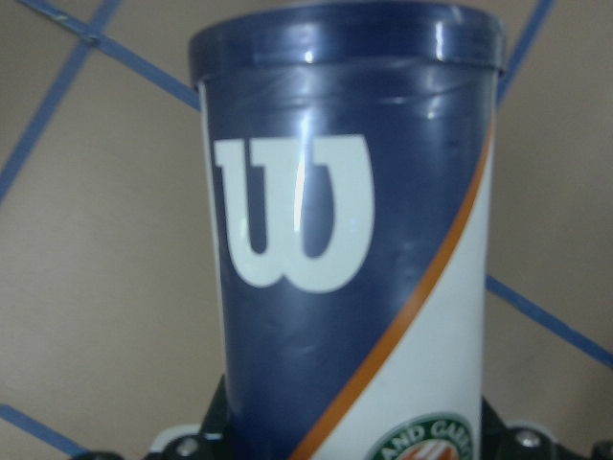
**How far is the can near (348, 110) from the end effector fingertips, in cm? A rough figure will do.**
11 cm

